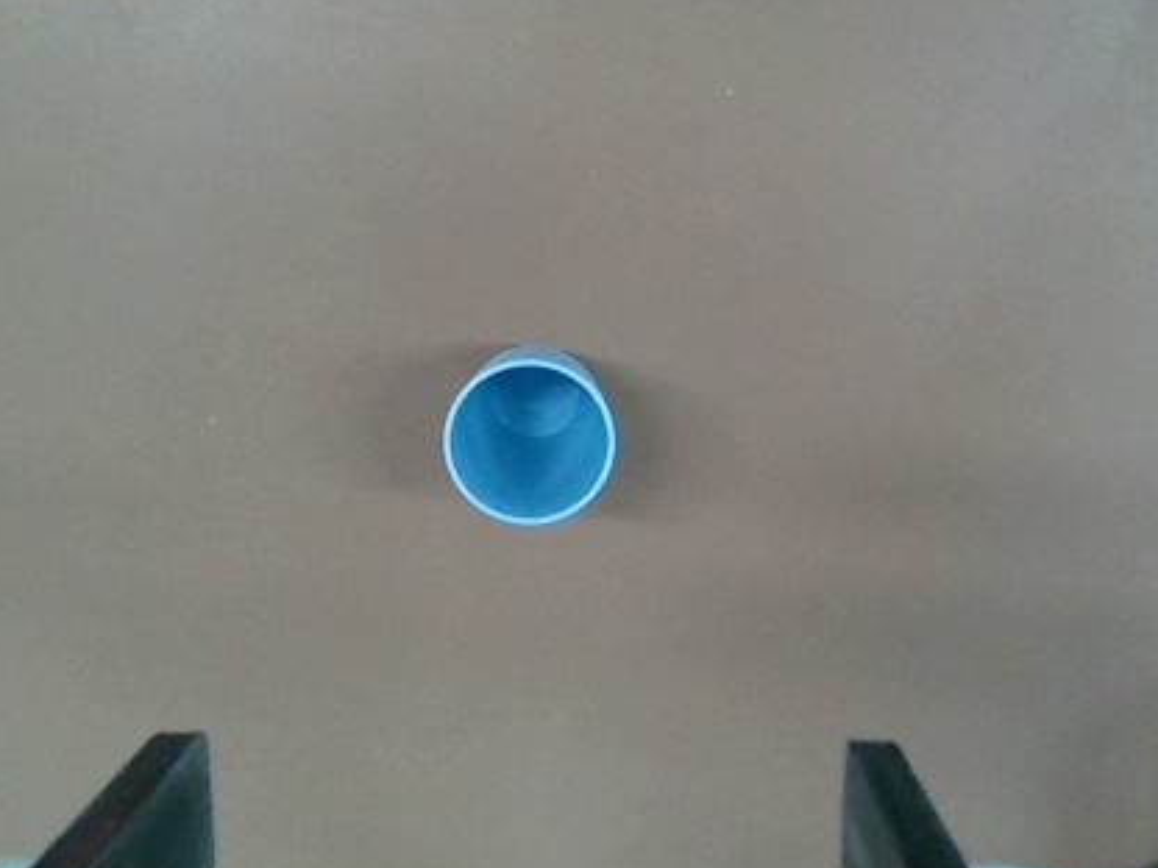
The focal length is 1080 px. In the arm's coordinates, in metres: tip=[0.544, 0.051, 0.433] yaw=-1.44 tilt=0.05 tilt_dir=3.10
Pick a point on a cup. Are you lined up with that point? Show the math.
Cup: pixel (530, 427)
Where the gripper would land: (583, 381)
Error right in the image ≈ -0.031 m
Error up in the image ≈ -0.039 m
Image right, in the arm's axes = (cos(yaw), sin(yaw)) = (cos(-1.44), sin(-1.44)) = (0.130, -0.991)
Image up, in the arm's axes = (-sin(yaw), cos(yaw)) = (0.991, 0.130)
Move = error right × image right + error up × image up = -0.031 × (0.130, -0.991) + (-0.039) × (0.991, 0.130) = (-0.043, 0.026) m
Goal = tip + move = (0.544, 0.051) + (-0.043, 0.026) = (0.501, 0.077) m
Distance to move = √((-0.043)² + 0.026²) = 0.050 m
Lined up (within 0.02 m)? 0.050 ≥ 0.02, so no
